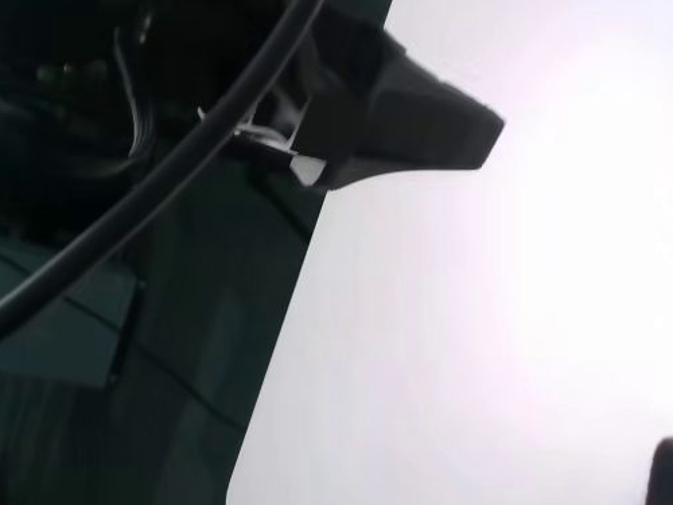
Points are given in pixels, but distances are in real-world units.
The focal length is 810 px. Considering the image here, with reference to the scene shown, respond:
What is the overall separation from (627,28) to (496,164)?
102mm

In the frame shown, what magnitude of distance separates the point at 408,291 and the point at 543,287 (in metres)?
0.122

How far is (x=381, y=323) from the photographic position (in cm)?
54.6

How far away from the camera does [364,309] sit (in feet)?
1.869

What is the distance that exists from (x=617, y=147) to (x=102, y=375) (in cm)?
241.3

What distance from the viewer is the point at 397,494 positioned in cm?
49.0

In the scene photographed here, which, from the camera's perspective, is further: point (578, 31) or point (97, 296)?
point (97, 296)

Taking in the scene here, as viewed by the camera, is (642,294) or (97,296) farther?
(97,296)

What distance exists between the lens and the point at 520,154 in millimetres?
456

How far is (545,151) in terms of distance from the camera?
0.437m

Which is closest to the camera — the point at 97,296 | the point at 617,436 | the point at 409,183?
the point at 617,436

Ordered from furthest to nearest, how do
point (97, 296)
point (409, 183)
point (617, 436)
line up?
point (97, 296) > point (409, 183) > point (617, 436)

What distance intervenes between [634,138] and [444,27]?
0.205 meters

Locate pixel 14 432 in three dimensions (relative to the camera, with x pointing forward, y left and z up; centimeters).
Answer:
(305.8, 122.5, -68.5)

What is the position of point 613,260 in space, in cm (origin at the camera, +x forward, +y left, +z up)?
(38.1, -12.7, -0.4)

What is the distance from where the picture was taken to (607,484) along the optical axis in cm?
35.7

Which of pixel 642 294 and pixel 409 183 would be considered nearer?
pixel 642 294

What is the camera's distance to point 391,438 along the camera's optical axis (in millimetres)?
509

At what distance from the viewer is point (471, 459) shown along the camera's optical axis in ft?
1.437

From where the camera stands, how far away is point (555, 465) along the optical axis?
15.18 inches

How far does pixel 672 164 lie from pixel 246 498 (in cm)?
45.2

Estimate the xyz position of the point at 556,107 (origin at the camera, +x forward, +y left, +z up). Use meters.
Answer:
(0.436, -0.116, 0.077)

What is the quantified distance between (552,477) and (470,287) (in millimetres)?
122
